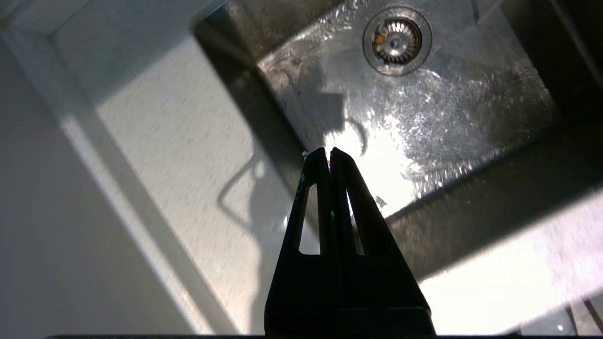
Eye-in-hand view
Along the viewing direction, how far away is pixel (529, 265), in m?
0.348

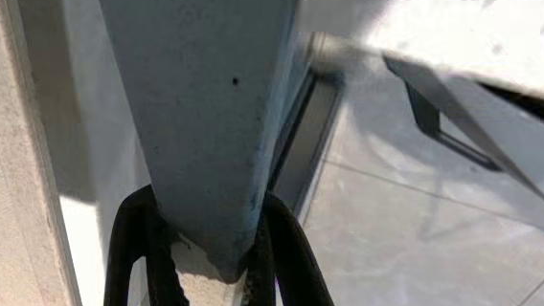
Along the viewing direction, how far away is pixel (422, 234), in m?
1.623

